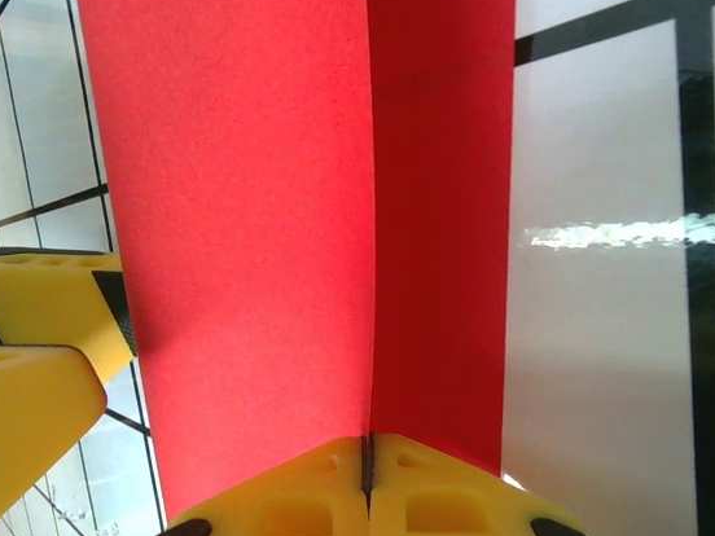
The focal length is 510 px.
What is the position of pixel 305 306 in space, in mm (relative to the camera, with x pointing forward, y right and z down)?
(107, -11, 8)

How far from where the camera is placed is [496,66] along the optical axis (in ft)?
0.267

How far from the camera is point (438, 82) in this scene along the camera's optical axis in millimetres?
87

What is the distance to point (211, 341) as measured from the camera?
12.2 centimetres

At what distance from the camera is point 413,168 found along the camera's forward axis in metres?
0.092

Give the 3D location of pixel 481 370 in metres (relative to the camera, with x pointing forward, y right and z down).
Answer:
(0.092, 0.022, 0.019)

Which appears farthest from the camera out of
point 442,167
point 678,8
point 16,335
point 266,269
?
point 16,335

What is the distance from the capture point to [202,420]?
127 millimetres

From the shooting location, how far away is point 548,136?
7.8 cm

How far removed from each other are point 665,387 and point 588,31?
51 millimetres

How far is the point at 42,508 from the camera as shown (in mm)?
387

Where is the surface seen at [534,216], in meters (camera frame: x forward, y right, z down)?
(0.081, 0.028, -0.008)

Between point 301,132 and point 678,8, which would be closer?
point 678,8

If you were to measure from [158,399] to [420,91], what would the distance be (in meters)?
0.102

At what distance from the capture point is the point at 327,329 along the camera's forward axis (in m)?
0.104

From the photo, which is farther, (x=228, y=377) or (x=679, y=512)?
(x=228, y=377)

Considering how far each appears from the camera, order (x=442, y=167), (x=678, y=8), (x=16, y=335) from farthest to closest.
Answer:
1. (x=16, y=335)
2. (x=442, y=167)
3. (x=678, y=8)

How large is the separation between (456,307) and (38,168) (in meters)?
0.247

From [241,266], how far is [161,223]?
0.085 ft

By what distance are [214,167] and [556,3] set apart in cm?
7.3

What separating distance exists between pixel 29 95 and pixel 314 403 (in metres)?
0.231

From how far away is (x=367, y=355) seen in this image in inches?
3.93
